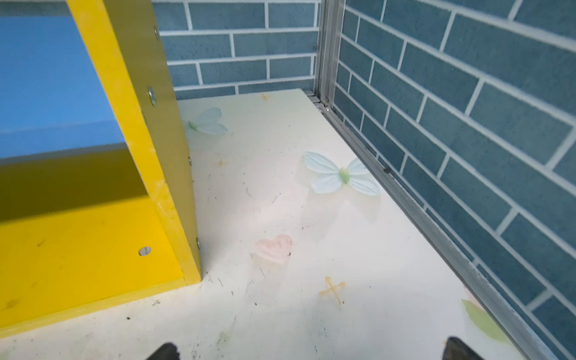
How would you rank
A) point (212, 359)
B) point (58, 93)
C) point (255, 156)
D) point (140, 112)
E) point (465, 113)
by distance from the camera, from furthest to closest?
point (255, 156), point (465, 113), point (212, 359), point (58, 93), point (140, 112)

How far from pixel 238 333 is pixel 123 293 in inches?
3.81

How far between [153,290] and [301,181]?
0.631 ft

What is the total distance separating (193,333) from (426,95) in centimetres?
35.1

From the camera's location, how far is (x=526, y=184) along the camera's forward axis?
241 millimetres

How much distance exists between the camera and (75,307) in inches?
8.14

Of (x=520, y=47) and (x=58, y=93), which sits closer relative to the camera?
(x=58, y=93)

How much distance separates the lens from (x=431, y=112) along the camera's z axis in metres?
0.33

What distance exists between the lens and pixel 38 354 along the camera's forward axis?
19.2cm

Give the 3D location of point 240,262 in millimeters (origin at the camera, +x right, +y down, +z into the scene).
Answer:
(-43, 73, 248)

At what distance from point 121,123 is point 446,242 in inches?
12.99

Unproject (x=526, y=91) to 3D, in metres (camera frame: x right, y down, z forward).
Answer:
(0.215, -0.075, 0.231)

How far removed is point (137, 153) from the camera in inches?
5.90

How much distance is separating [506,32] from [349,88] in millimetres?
287

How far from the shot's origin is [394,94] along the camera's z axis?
0.39 meters

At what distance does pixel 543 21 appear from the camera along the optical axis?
213mm

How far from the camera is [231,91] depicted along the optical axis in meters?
0.54

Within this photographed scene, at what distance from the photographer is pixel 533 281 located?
0.798ft

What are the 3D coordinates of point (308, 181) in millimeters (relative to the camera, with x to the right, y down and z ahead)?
(27, 4, 338)

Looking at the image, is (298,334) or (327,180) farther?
(327,180)

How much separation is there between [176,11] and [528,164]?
0.50m

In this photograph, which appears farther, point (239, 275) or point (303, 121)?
point (303, 121)

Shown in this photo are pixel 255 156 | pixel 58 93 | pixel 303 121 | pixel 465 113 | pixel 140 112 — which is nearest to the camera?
pixel 140 112
